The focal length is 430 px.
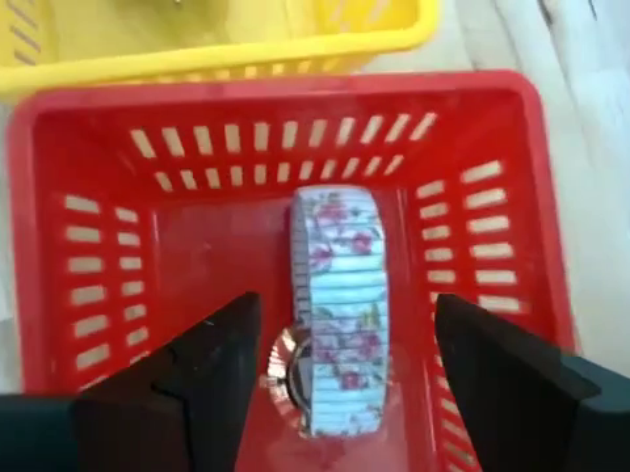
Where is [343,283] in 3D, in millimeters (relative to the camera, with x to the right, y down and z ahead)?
(7, 12, 107)

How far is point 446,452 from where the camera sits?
0.455 feet

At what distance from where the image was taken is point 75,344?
3.50 inches

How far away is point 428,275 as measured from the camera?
14.1 centimetres

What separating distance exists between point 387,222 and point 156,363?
98 mm

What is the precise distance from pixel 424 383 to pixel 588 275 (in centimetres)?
7.7

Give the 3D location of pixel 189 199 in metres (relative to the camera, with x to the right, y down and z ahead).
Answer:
(-0.040, -0.012, 0.137)

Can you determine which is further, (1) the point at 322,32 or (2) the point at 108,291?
(1) the point at 322,32

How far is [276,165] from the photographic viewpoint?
0.120 meters

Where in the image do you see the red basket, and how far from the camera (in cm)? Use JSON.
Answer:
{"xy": [72, 249], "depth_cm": 9.1}

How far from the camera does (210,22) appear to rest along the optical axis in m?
0.143

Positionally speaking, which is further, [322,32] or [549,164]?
[322,32]

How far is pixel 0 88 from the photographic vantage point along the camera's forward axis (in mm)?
80

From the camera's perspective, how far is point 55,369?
0.082 meters

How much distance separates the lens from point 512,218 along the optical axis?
105 mm

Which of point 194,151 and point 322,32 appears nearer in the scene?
point 194,151

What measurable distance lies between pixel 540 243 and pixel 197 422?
0.269 feet

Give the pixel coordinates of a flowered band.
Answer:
[340,283]

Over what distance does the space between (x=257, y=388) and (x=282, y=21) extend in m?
0.124
